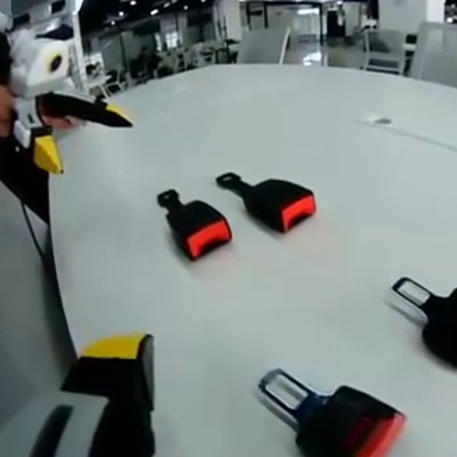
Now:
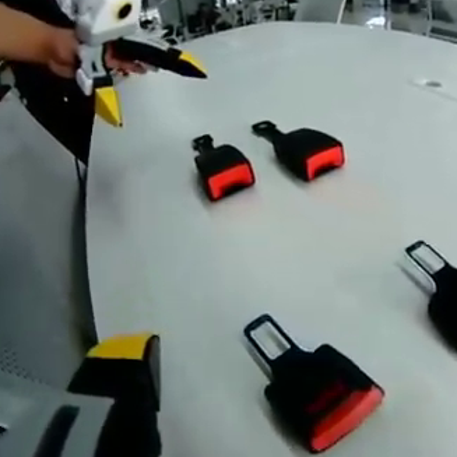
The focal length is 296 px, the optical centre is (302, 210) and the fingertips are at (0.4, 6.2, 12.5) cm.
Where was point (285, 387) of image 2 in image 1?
[314, 432]
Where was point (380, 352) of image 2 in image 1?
[389, 384]
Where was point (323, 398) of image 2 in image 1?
[354, 434]
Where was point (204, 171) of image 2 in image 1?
[180, 230]
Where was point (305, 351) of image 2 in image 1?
[324, 395]
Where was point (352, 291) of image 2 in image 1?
[348, 333]
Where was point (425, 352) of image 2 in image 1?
[428, 376]
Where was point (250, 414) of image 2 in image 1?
out of view
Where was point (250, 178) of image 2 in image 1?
[228, 234]
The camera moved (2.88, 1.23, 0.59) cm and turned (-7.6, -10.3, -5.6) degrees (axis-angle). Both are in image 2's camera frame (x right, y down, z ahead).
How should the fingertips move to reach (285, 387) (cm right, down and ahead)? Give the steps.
Match in image 1: (314, 432)
Lens distortion: significant, but it mostly cancels in the depth
With the camera's turn undone = (314, 432) rotated by (7.6, 10.3, 5.6) degrees = (346, 381)
Parallax in x = 346 - 285 = 61 px
Pixels from centre = 346 - 302 = 44 px
Depth = (focal length · move right - pixels from centre · move ahead) / parallax = (296 · 2.88 - 44 · 0.59) / 61 = (852.48 - 25.96) / 61 = 826.52 / 61 = 13.5 cm
Right of the camera ≈ -0.9 cm
Down from the camera ≈ 9.3 cm
From the fingertips = (right, down, depth) - fingertips = (-0.9, 9.3, 13.5) - (0.4, 6.2, 12.5) = (-1.3, 3.1, 1.0) cm
Would the fingertips close on that exact spot? no
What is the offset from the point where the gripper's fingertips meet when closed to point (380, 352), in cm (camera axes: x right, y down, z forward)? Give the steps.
Match in image 1: (389, 384)
Lens distortion: significant, but it mostly cancels in the depth
With the camera's turn undone = (389, 384) rotated by (7.6, 10.3, 5.6) degrees = (426, 354)
Parallax in x = 426 - 380 = 46 px
Pixels from centre = 426 - 302 = 124 px
Depth = (focal length · move right - pixels from centre · move ahead) / parallax = (296 · 2.88 - 124 · 0.59) / 46 = (852.48 - 73.16) / 46 = 779.32 / 46 = 16.9 cm
Right of the camera ≈ 5.0 cm
Down from the camera ≈ 9.1 cm
From the fingertips = (right, down, depth) - fingertips = (5.0, 9.1, 16.9) - (0.4, 6.2, 12.5) = (4.6, 2.9, 4.4) cm
Would the fingertips close on that exact spot? no
